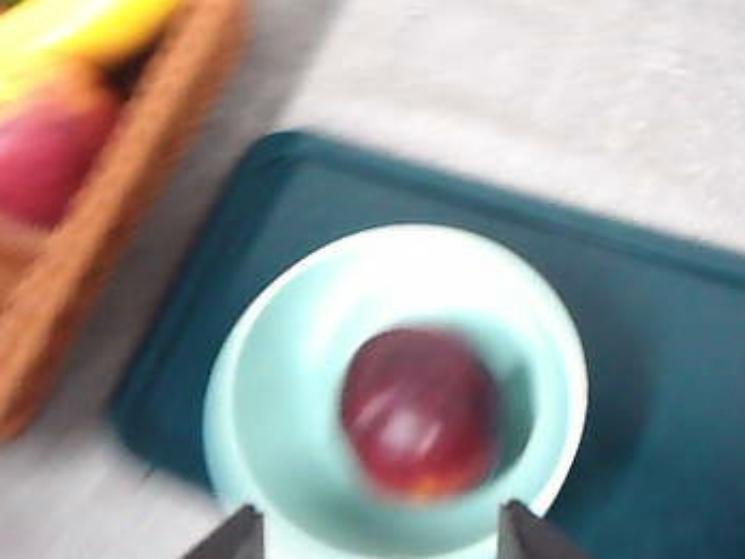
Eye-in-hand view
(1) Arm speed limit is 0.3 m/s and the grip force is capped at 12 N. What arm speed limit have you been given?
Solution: 0.3 m/s
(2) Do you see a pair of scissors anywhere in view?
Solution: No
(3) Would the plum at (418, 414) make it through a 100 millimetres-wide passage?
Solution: Yes.
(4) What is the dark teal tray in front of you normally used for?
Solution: Holding or carrying items
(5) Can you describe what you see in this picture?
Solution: A dark red round fruit sits in a pale mint bowl on a dark teal tray, with an orange-brown container of yellow and reddish fruit at the upper left on a light grey surface.
